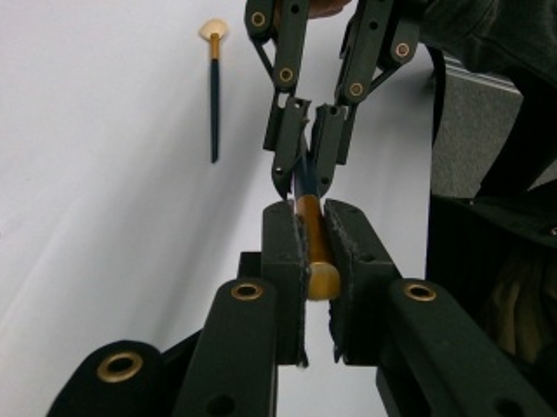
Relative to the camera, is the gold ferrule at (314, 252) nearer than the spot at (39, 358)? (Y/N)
Y

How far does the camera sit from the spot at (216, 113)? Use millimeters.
314 mm

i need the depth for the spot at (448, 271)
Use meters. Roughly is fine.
0.39 m

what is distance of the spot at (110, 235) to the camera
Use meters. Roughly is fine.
0.26 m

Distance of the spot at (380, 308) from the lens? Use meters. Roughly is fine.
0.08 m

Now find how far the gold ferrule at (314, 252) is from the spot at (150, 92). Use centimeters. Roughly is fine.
28 cm

